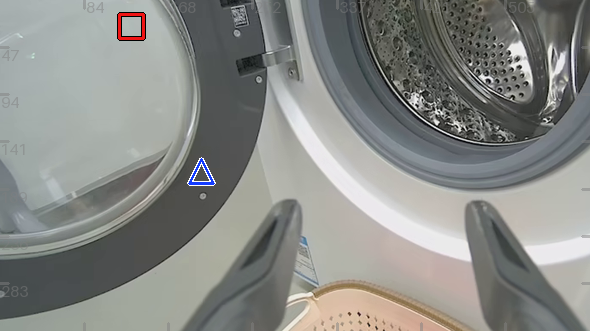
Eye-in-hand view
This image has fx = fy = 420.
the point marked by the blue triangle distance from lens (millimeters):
464
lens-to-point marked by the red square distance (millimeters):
382
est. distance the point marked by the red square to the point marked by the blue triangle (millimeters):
154
